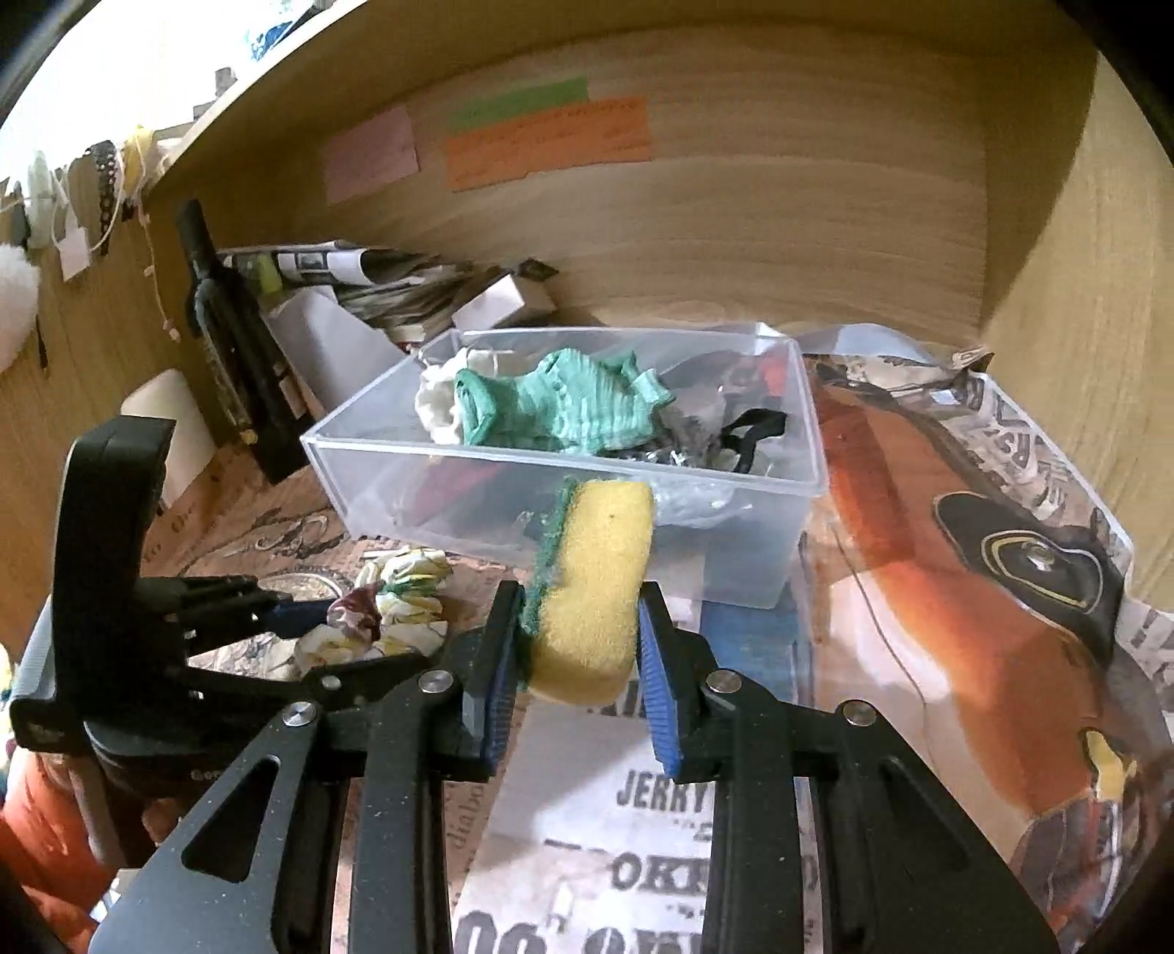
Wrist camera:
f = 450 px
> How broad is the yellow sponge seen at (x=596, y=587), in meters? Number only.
0.028
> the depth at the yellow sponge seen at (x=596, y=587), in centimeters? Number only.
11.0
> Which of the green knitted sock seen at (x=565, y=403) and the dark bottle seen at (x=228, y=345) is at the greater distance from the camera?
dark bottle
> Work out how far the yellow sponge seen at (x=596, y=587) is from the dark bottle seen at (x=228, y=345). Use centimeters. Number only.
38.8
